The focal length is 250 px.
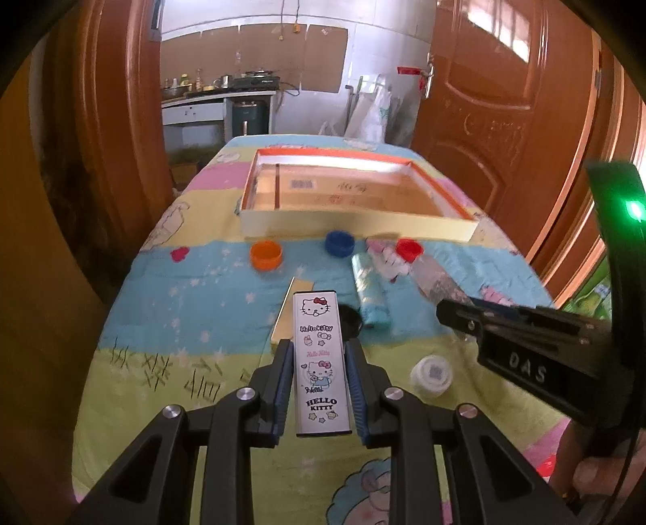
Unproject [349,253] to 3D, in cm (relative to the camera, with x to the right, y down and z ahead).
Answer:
(2.9, -2.8, 24.5)

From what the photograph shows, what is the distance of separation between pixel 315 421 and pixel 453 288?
139 mm

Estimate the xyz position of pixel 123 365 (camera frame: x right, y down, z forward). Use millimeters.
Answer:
(-148, 62, 135)

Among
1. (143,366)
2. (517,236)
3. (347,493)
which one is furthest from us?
(517,236)

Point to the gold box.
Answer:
[289,313]

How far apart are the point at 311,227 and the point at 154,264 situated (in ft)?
0.55

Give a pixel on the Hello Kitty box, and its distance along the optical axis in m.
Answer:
(321,355), 0.116 m

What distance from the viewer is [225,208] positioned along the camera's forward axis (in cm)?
28.9

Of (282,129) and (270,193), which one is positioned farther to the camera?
(282,129)

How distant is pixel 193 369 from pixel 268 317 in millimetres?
70

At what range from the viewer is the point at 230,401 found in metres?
0.07

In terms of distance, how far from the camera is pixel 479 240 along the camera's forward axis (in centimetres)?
31.2

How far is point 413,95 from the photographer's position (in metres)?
1.30

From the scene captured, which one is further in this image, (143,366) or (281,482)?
(143,366)

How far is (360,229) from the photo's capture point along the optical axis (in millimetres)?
265

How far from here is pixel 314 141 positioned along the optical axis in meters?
0.57

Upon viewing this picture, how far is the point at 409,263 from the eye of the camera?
249 millimetres

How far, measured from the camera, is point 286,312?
175mm

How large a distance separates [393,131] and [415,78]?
0.58m
